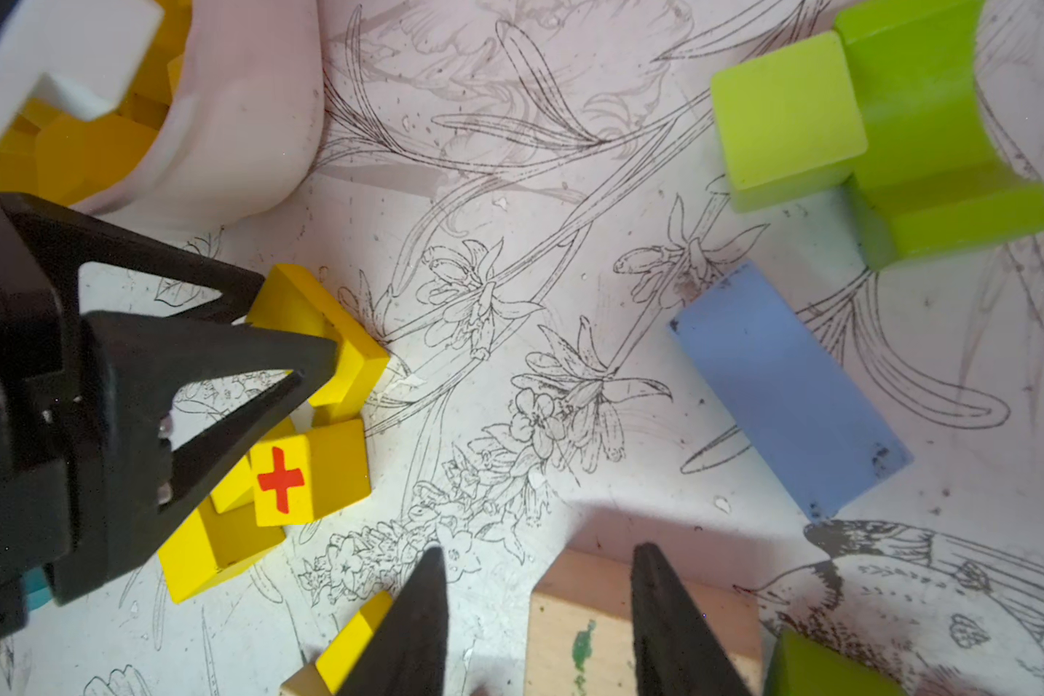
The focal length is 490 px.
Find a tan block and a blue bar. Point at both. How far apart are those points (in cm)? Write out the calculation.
Tan block: pixel (584, 631), depth ≈ 13.2 cm
Blue bar: pixel (789, 390), depth ≈ 12.9 cm
Difference across the image ≈ 8.1 cm
Depth difference = 13.2 - 12.9 = 0.3 cm
Straight-line distance = √(difference across the image² + depth difference²) = √(8.1² + 0.3²) = 8.1 cm
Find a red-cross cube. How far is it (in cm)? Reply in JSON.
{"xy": [281, 479], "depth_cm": 17.5}
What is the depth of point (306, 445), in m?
0.174
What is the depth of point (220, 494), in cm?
19.3
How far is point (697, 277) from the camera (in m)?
0.154
